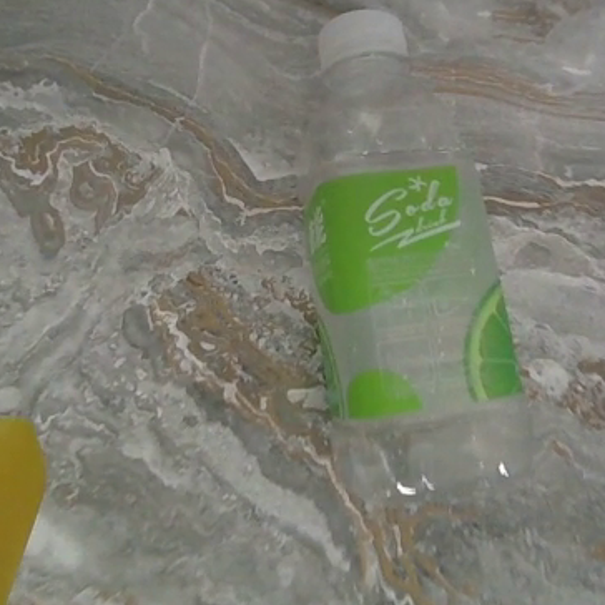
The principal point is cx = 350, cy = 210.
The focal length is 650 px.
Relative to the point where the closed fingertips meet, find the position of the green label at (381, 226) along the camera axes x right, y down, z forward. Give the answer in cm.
(0.8, -3.0, 10.2)

